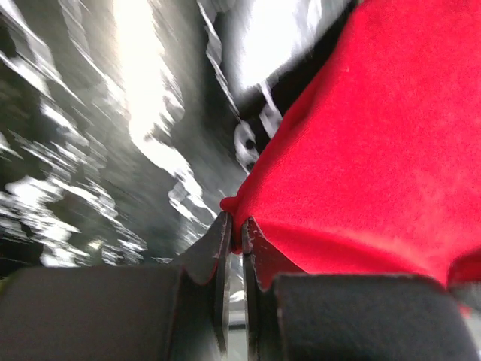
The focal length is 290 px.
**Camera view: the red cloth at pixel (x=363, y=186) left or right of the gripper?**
The lateral correction needed for the red cloth at pixel (x=363, y=186) is to the right.

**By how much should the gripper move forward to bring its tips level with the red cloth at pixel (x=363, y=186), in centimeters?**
Projected onto the approach axis, the distance from the fingertips to the red cloth at pixel (x=363, y=186) comes to 2.4 cm.

